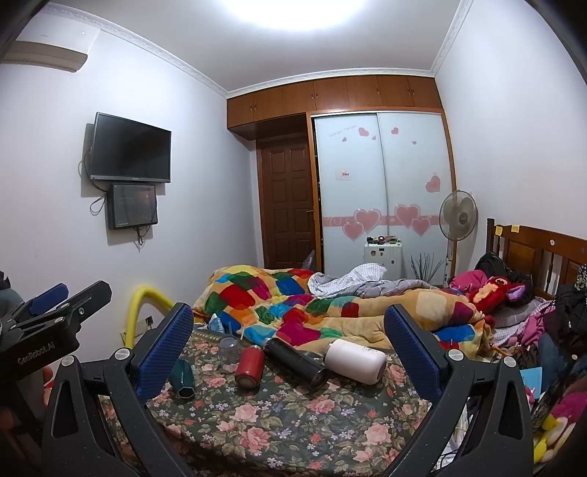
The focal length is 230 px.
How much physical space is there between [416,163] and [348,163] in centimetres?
72.6

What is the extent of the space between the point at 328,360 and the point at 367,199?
198.5 cm

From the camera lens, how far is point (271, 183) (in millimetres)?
3088

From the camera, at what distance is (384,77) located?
6.028 ft

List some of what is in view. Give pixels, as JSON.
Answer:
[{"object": "wooden headboard", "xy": [543, 250]}]

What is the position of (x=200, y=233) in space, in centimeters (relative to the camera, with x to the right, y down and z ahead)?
(-81.3, -9.3, 206.5)

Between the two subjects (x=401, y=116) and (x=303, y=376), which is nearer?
(x=303, y=376)

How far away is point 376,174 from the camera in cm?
210.0

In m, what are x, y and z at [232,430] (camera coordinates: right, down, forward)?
(-0.107, 0.372, 0.326)

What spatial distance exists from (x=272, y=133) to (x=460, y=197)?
2.418 m

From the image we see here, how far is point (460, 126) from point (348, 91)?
4.047 feet

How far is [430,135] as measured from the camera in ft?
5.990

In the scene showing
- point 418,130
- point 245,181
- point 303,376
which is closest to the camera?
point 303,376

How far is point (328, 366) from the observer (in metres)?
0.468

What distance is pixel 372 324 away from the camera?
0.770m

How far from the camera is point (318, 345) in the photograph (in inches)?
28.31

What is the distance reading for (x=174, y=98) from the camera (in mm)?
1560

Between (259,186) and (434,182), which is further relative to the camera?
(259,186)
